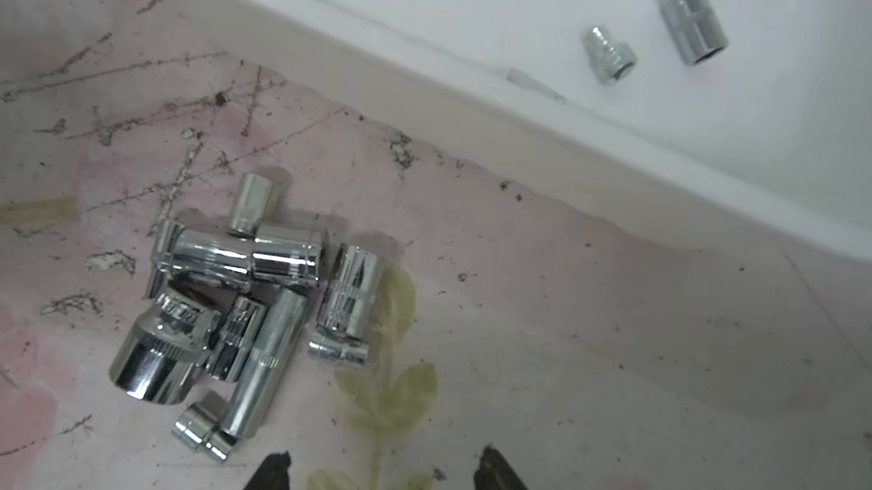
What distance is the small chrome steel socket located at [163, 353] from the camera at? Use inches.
4.7
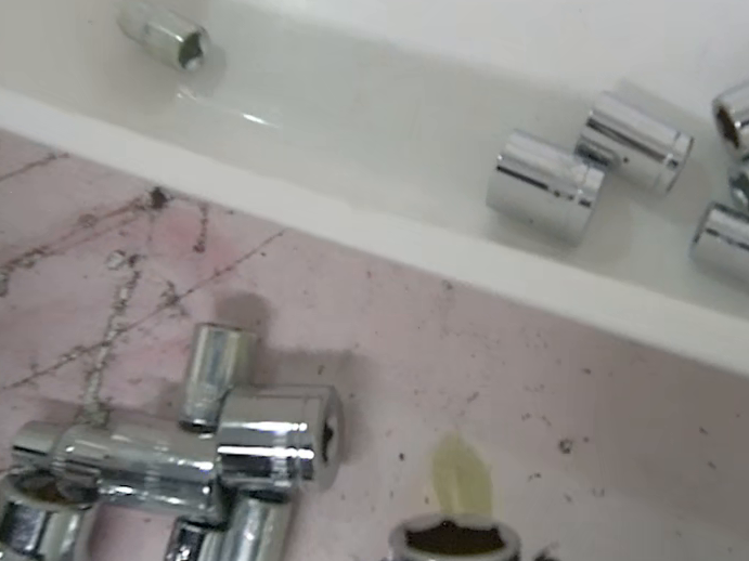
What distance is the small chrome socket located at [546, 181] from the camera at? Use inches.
6.0
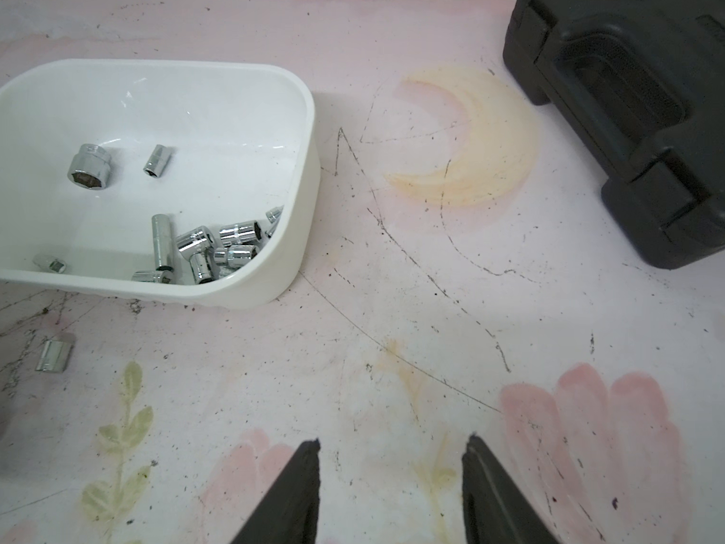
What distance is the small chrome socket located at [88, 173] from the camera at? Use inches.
10.4
